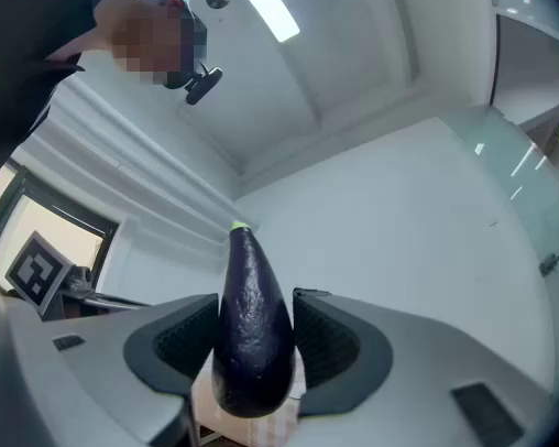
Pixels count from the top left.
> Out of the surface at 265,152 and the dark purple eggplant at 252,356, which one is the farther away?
the surface at 265,152
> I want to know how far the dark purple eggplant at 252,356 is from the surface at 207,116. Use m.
2.37 meters
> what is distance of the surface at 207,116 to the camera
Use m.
1.74 meters
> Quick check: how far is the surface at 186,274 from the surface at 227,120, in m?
1.90 meters
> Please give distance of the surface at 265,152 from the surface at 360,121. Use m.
1.37 meters
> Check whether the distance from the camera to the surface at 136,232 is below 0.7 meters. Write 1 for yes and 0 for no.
0
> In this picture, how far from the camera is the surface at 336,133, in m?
1.89 meters
